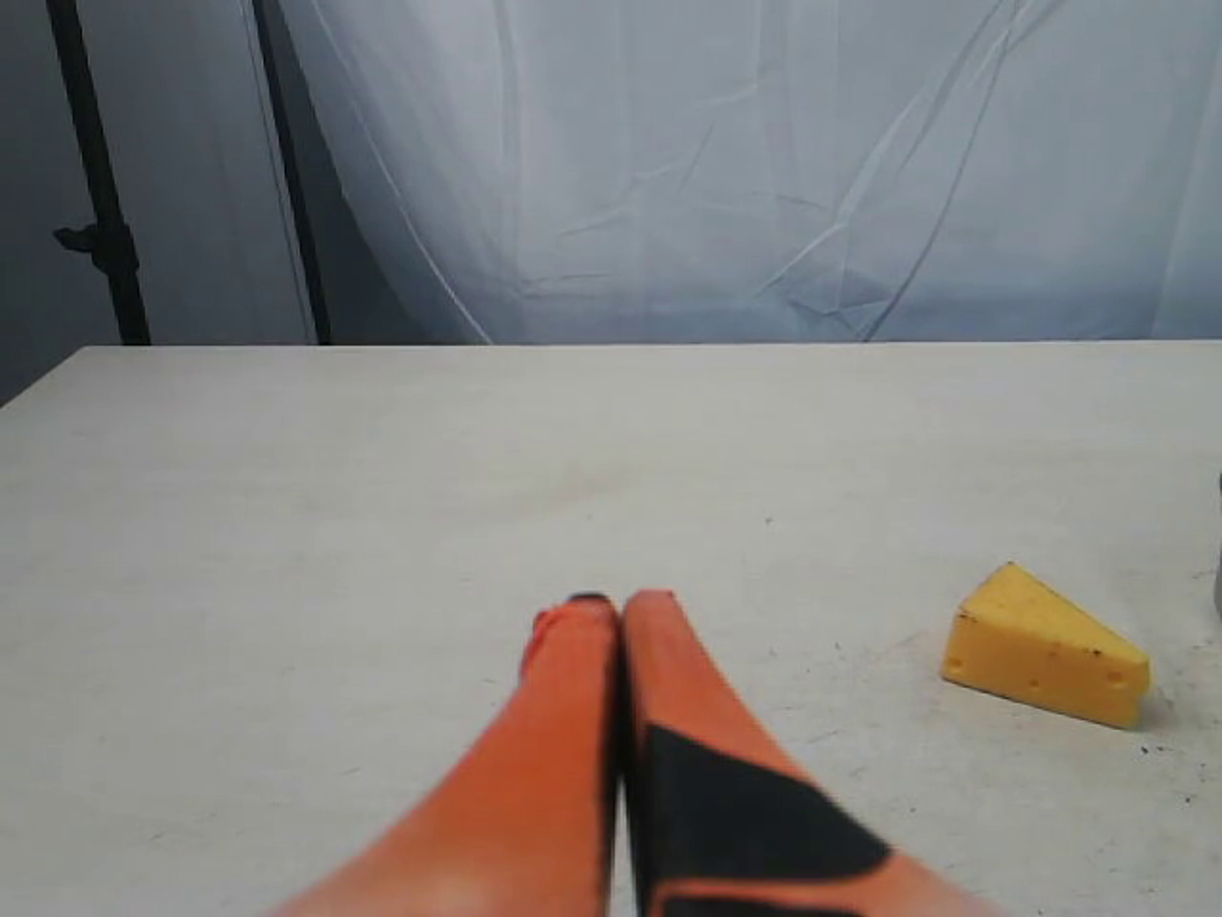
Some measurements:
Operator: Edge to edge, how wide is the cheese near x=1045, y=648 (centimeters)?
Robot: 4.4 cm.
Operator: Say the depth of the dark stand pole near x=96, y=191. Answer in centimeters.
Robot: 71.2 cm.
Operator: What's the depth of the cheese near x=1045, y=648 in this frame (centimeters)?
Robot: 35.6 cm.
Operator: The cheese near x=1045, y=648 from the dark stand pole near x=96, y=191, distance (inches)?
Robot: 27.6 in.
